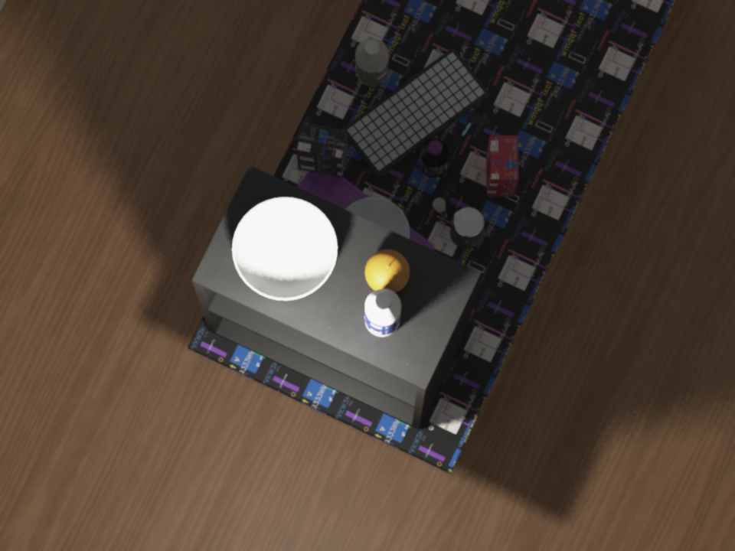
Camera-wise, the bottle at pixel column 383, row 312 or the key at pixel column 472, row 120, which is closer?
bottle
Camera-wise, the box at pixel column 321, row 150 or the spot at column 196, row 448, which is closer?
box at pixel column 321, row 150
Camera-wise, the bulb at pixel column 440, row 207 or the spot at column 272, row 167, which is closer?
bulb at pixel column 440, row 207
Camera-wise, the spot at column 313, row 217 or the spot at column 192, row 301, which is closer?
spot at column 313, row 217
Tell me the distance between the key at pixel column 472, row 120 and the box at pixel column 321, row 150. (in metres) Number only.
0.38
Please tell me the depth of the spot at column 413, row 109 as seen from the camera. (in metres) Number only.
5.61
